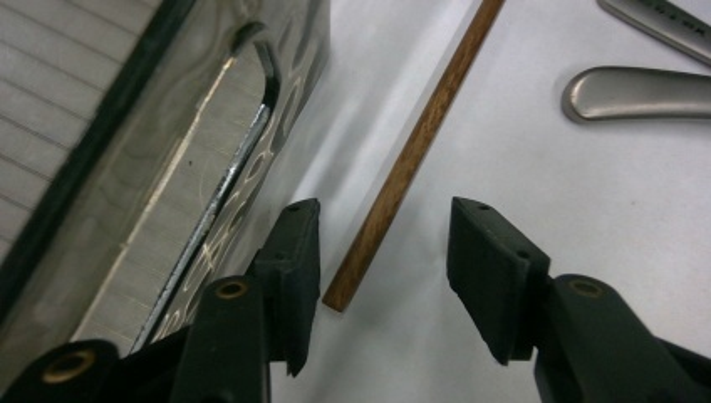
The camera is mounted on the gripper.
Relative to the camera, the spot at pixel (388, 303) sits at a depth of 11.4 centimetres.
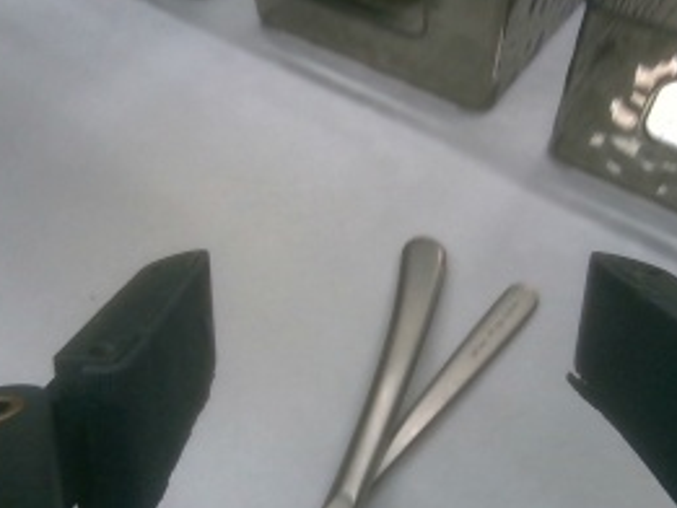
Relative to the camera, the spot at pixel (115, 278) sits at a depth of 23.9 centimetres.
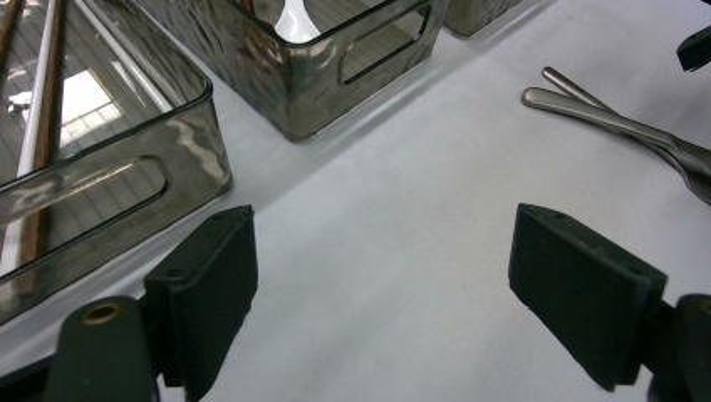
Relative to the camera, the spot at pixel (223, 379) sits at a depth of 17.0 centimetres.
